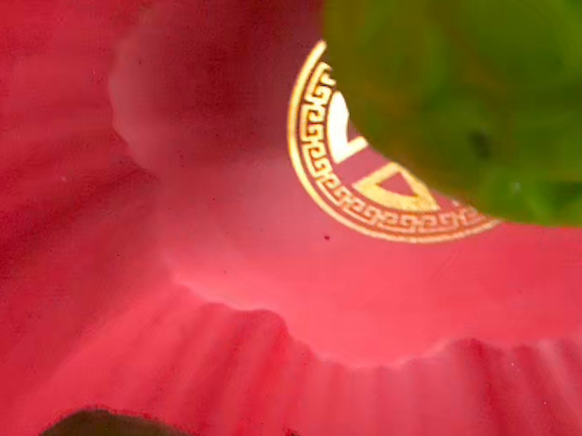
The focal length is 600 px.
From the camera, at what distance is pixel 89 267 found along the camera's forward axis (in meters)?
0.136

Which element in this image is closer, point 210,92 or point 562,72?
point 562,72

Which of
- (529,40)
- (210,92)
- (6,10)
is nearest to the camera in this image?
(529,40)

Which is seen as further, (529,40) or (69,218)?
(69,218)

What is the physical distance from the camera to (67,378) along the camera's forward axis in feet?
0.476

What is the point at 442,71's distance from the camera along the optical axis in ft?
0.239

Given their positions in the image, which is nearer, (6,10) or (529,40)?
(529,40)

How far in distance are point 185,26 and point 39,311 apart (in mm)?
68

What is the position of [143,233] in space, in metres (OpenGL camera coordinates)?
(-0.036, -0.004, -0.143)

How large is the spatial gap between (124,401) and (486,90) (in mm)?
119

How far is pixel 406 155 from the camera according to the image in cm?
8.5

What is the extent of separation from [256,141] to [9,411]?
0.083 metres

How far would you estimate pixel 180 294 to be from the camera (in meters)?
0.156

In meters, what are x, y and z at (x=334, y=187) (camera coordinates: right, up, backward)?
(0.008, 0.007, -0.144)

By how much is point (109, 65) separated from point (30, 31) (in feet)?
0.067

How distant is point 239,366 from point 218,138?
0.061m

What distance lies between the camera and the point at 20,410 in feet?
0.448

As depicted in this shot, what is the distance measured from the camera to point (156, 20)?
0.384 feet

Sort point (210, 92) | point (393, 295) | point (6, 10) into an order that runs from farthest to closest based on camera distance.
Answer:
point (393, 295)
point (210, 92)
point (6, 10)

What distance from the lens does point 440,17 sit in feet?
0.230

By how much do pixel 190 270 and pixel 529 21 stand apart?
0.343 ft

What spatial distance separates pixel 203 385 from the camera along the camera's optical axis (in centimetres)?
16.2

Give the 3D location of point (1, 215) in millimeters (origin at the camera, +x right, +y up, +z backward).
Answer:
(-60, 0, -116)
